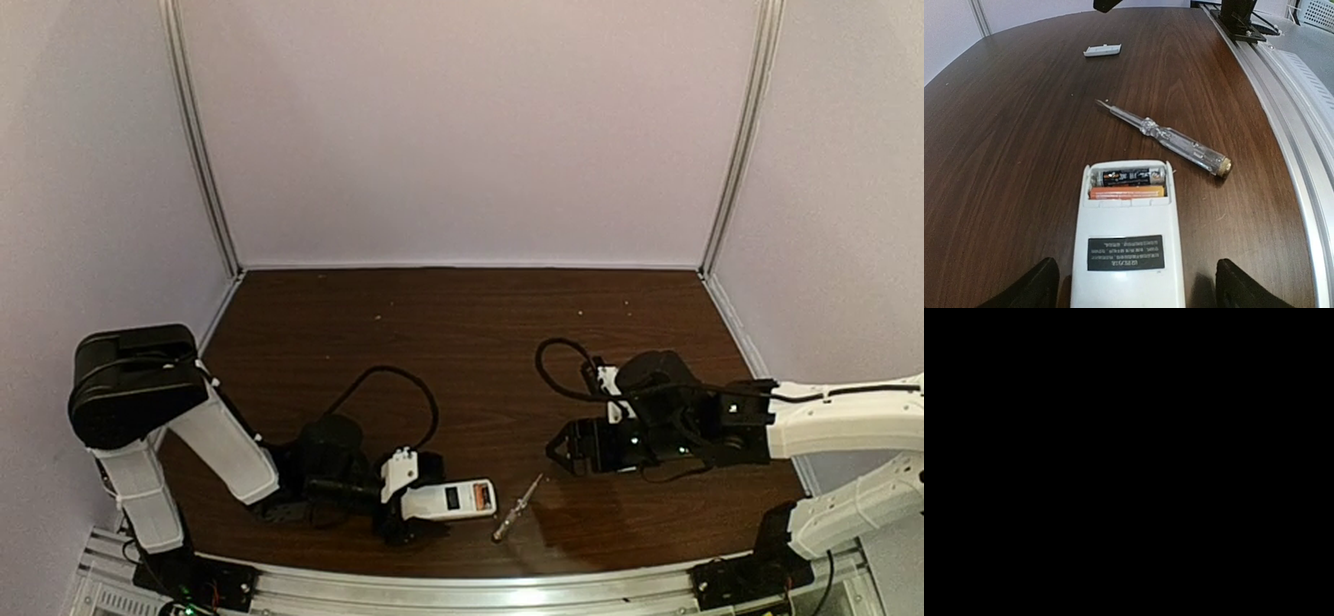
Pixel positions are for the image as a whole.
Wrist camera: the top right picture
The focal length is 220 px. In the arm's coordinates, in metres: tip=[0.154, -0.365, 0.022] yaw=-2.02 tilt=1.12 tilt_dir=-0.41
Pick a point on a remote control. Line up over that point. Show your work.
Remote control: at (1128, 250)
Going straight down, the gripper lands at: (1136, 272)
Error right in the picture ≈ -0.004 m
Error up in the picture ≈ 0.010 m
Picture right, in the arm's axes = (cos(yaw), sin(yaw)) = (cos(-2.02), sin(-2.02)) = (-0.434, -0.901)
Picture up, in the arm's axes = (-sin(yaw), cos(yaw)) = (0.901, -0.434)
Move = error right × picture right + error up × picture up = -0.004 × (-0.434, -0.901) + 0.010 × (0.901, -0.434) = (0.011, -0.001) m
New position = tip + move = (0.154, -0.365) + (0.011, -0.001) = (0.165, -0.366) m
Distance to move = √(0.011² + (-0.001)²) = 0.011 m
Lined up already (within 0.02 m)? 0.011 < 0.02, so yes
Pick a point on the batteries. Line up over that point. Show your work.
Batteries: at (1129, 183)
Going straight down, the gripper lands at: (1136, 272)
Error right in the picture ≈ -0.004 m
Error up in the picture ≈ 0.052 m
Picture right, in the arm's axes = (cos(yaw), sin(yaw)) = (cos(-2.02), sin(-2.02)) = (-0.434, -0.901)
Picture up, in the arm's axes = (-sin(yaw), cos(yaw)) = (0.901, -0.434)
Move = error right × picture right + error up × picture up = -0.004 × (-0.434, -0.901) + 0.052 × (0.901, -0.434) = (0.049, -0.019) m
New position = tip + move = (0.154, -0.365) + (0.049, -0.019) = (0.203, -0.384) m
Distance to move = √(0.049² + (-0.019)²) = 0.053 m
Lined up already (within 0.02 m)? 0.053 ≥ 0.02, so no
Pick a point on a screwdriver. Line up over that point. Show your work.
Screwdriver: at (1167, 136)
Going straight down, the gripper lands at: (1136, 272)
Error right in the picture ≈ 0.022 m
Error up in the picture ≈ 0.095 m
Picture right, in the arm's axes = (cos(yaw), sin(yaw)) = (cos(-2.02), sin(-2.02)) = (-0.434, -0.901)
Picture up, in the arm's axes = (-sin(yaw), cos(yaw)) = (0.901, -0.434)
Move = error right × picture right + error up × picture up = 0.022 × (-0.434, -0.901) + 0.095 × (0.901, -0.434) = (0.076, -0.061) m
New position = tip + move = (0.154, -0.365) + (0.076, -0.061) = (0.230, -0.426) m
Distance to move = √(0.076² + (-0.061)²) = 0.097 m
Lined up already (within 0.02 m)? 0.097 ≥ 0.02, so no
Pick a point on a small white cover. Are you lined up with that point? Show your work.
Small white cover: at (1102, 49)
Going straight down, the gripper lands at: (1136, 272)
Error right in the picture ≈ -0.049 m
Error up in the picture ≈ 0.279 m
Picture right, in the arm's axes = (cos(yaw), sin(yaw)) = (cos(-2.02), sin(-2.02)) = (-0.434, -0.901)
Picture up, in the arm's axes = (-sin(yaw), cos(yaw)) = (0.901, -0.434)
Move = error right × picture right + error up × picture up = -0.049 × (-0.434, -0.901) + 0.279 × (0.901, -0.434) = (0.273, -0.077) m
New position = tip + move = (0.154, -0.365) + (0.273, -0.077) = (0.427, -0.442) m
Distance to move = √(0.273² + (-0.077)²) = 0.284 m
Lined up (within 0.02 m)? 0.284 ≥ 0.02, so no
